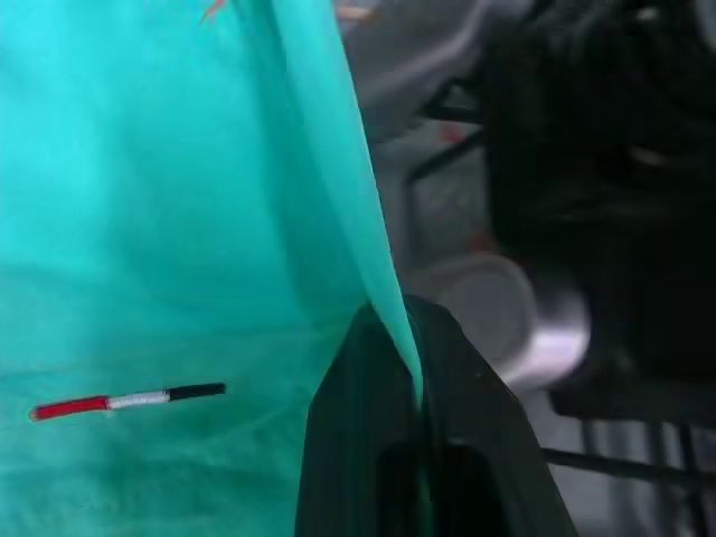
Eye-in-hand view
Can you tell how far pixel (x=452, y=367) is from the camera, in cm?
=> Its depth is about 6.8 cm.
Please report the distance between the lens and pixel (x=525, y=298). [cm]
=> Approximately 27.0 cm.
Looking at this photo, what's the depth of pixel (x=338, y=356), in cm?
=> I'd estimate 7.3 cm.
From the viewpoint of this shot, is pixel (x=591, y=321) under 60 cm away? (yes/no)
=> Yes.
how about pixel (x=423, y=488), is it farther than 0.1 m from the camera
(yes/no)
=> No.
